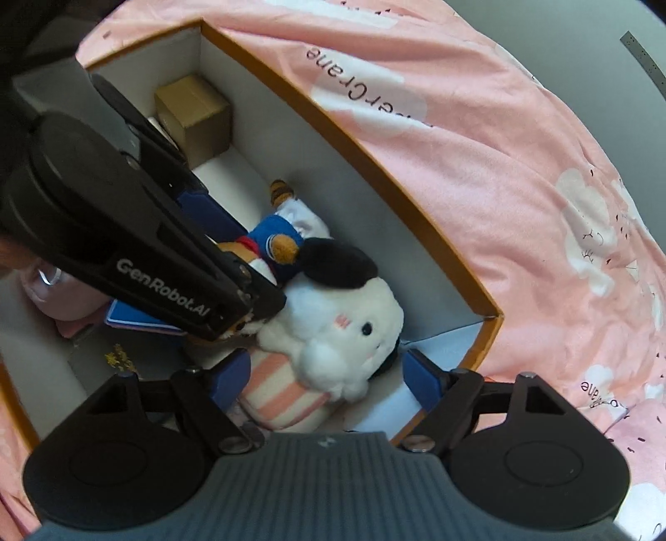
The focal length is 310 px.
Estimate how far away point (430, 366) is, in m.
0.11
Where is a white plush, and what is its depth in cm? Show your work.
Position in the image: (317, 329)
Endpoints: (301, 382), (356, 289)
Size in the image = √((356 - 301)² + (382 - 289)²) = 108 px
Actual size ≈ 5.9 cm
Distance = focal length × actual size / size in the image = 310 × 5.9 / 108 = 16.9 cm
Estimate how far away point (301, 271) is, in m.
0.17
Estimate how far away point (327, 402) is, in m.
0.18
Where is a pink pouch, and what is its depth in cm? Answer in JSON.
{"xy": [63, 297], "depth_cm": 13.9}
